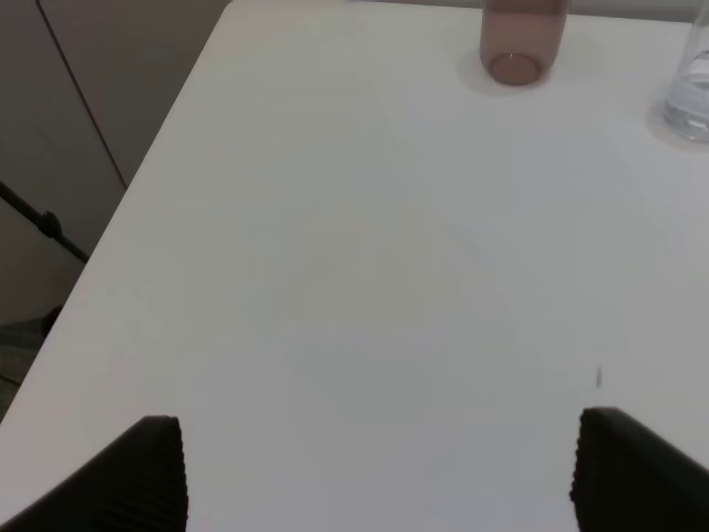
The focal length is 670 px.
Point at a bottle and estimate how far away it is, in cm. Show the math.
Position in the image: (521, 36)
Edge pixels: (481, 42), (559, 42)
Span in the image = 559 - 481 = 78 px
True span ≈ 6.1 cm
Depth = focal length * true span / span in the image = 670 * 6.1 / 78 = 52.4 cm
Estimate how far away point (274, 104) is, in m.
0.553
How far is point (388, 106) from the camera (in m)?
0.545
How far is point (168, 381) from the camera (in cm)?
38.8
